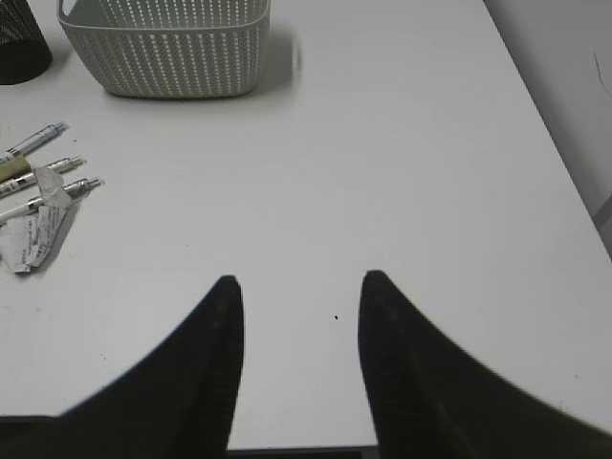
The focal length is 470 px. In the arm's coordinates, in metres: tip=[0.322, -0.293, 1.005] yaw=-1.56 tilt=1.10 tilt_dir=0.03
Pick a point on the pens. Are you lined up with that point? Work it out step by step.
Pens: at (24, 180)
Spot straight below the gripper: below the image
Gap right in the image ≈ -0.260 m
Gap up in the image ≈ 0.244 m
Image right, in the arm's axes = (cos(yaw), sin(yaw)) = (cos(-1.56), sin(-1.56)) = (0.011, -1.000)
Image up, in the arm's axes = (-sin(yaw), cos(yaw)) = (1.000, 0.011)
Move = gap right × image right + gap up × image up = -0.260 × (0.011, -1.000) + 0.244 × (1.000, 0.011) = (0.241, 0.263) m
Target = tip + move = (0.322, -0.293) + (0.241, 0.263) = (0.563, -0.030) m
Distance to move = √(0.241² + 0.263²) = 0.357 m
Lined up (within 0.02 m)? 0.357 ≥ 0.02, so no
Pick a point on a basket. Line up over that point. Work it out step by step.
Basket: at (167, 49)
Spot straight below the gripper: below the image
Gap right in the image ≈ -0.130 m
Gap up in the image ≈ 0.351 m
Image right, in the arm's axes = (cos(yaw), sin(yaw)) = (cos(-1.56), sin(-1.56)) = (0.011, -1.000)
Image up, in the arm's axes = (-sin(yaw), cos(yaw)) = (1.000, 0.011)
Move = gap right × image right + gap up × image up = -0.130 × (0.011, -1.000) + 0.351 × (1.000, 0.011) = (0.350, 0.134) m
Target = tip + move = (0.322, -0.293) + (0.350, 0.134) = (0.672, -0.159) m
Distance to move = √(0.350² + 0.134²) = 0.375 m
Lined up before the move (within 0.02 m)? 0.375 ≥ 0.02, so no
